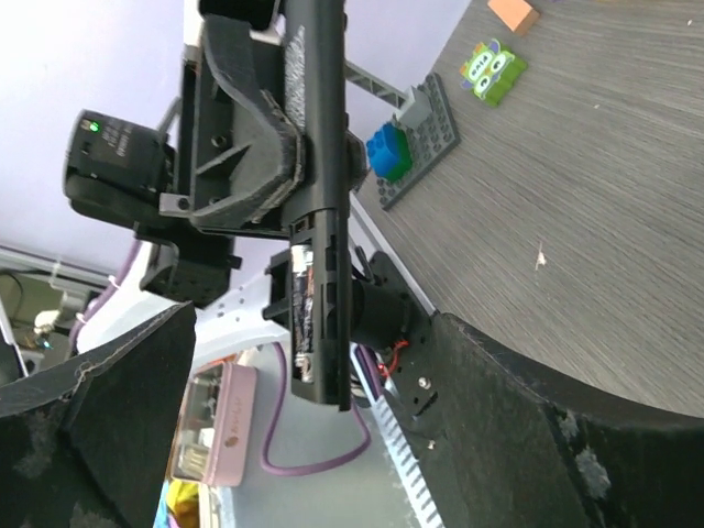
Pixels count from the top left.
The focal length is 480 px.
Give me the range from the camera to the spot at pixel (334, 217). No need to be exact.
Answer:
15 centimetres.
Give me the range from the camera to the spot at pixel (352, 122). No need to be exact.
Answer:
69 centimetres.
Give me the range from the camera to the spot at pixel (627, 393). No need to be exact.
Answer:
30 centimetres.
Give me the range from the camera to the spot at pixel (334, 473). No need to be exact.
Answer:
52 centimetres.
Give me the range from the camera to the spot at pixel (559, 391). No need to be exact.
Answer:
9 centimetres.
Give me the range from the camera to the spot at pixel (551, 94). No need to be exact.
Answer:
43 centimetres.
